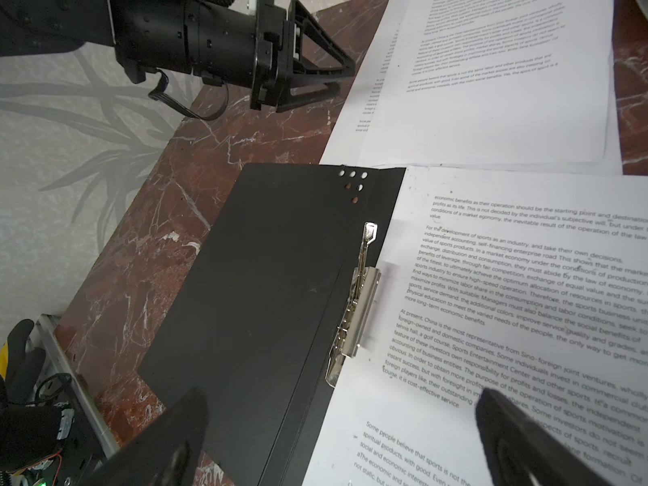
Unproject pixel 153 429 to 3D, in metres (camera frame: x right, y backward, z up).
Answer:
(-0.046, -0.077, -0.047)

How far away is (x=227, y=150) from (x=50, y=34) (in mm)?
285

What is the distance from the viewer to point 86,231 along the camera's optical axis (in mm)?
626

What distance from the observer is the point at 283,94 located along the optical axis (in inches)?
11.96

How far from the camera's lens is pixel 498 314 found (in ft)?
0.608

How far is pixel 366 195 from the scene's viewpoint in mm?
290

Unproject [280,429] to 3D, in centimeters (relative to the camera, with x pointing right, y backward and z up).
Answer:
(-3.6, -23.7, -15.0)

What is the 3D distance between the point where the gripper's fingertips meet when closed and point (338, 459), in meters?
0.147

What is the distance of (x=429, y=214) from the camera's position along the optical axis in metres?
0.239

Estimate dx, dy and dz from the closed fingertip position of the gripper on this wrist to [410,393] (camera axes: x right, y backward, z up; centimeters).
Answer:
(5.9, -10.1, -5.1)

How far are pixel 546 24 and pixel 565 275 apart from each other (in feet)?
0.801

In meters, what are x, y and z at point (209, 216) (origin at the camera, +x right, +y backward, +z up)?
(-0.174, -0.430, 0.037)

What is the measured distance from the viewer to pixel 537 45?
25.7 cm

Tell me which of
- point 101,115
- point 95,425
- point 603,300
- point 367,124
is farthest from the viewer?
point 101,115

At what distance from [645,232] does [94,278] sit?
0.744 meters

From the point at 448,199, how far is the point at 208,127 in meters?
0.500

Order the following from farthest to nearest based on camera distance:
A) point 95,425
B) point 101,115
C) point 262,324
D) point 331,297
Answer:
point 101,115 → point 95,425 → point 262,324 → point 331,297

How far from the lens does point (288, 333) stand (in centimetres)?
27.2

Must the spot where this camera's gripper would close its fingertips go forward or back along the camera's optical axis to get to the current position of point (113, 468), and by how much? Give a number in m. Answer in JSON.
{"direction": "back", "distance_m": 0.029}

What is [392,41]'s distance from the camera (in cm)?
37.4

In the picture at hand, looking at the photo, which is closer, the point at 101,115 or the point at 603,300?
the point at 603,300

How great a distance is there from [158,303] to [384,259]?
338 mm

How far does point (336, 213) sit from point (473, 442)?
216mm

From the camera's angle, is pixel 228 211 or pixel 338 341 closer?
pixel 338 341

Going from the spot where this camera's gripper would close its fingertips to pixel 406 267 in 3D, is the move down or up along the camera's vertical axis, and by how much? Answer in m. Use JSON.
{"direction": "up", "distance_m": 0.031}

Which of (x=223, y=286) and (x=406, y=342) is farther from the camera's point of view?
(x=223, y=286)

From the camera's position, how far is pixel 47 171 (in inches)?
22.28
